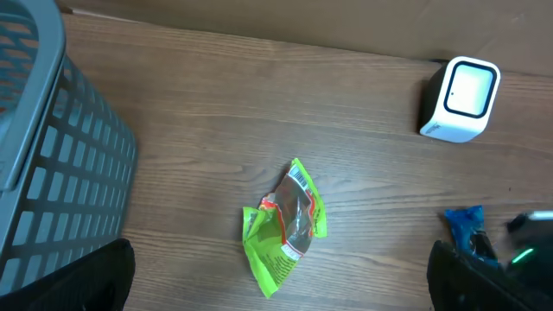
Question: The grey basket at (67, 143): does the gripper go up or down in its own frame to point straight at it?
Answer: down

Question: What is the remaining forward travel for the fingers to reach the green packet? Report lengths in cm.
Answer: 25.0

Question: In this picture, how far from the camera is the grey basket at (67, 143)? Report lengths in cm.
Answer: 27.4

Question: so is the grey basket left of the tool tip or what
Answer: yes

